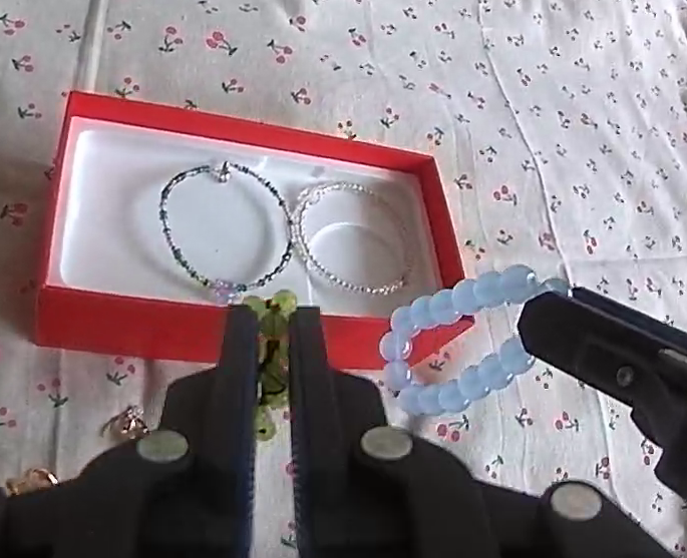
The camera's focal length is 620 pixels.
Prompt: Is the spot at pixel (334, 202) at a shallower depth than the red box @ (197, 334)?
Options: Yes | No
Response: No

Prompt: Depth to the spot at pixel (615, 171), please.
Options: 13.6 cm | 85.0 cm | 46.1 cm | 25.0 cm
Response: 46.1 cm

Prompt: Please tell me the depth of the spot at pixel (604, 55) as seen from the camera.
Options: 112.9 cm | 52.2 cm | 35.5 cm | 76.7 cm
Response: 52.2 cm

